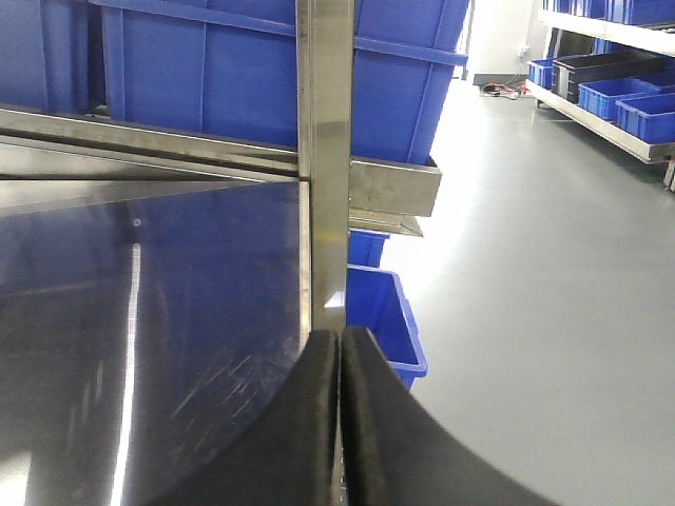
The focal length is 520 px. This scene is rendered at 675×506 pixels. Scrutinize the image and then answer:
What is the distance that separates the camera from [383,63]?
2.259ft

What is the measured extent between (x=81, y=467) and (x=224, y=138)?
488 mm

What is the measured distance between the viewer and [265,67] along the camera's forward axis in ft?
2.236

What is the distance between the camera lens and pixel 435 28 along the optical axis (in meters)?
0.676

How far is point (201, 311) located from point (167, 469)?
141 millimetres

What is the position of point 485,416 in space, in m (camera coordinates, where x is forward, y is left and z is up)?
(1.374, -0.385, -0.471)

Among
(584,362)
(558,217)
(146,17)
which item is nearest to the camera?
(146,17)

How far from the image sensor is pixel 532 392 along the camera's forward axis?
1.455 m

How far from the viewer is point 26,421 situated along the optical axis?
294 mm

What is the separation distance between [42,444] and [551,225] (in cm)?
244.0

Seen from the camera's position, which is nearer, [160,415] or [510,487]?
[510,487]

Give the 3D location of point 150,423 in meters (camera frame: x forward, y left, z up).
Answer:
(0.297, 0.106, -0.106)

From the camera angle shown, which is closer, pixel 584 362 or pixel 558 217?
pixel 584 362

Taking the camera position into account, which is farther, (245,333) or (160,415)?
(245,333)

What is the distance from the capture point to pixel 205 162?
68.8 centimetres

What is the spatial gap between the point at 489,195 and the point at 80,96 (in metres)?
2.323

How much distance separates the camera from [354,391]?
0.089 m

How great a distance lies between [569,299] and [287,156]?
151.9 centimetres

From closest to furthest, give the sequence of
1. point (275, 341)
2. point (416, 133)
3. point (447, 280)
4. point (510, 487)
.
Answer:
point (510, 487) → point (275, 341) → point (416, 133) → point (447, 280)

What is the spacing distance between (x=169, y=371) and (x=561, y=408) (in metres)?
1.332

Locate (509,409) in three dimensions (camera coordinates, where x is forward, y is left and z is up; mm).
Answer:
(1398, -456, -460)

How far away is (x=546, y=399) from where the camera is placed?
143.5 centimetres

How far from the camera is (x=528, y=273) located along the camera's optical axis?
2035mm
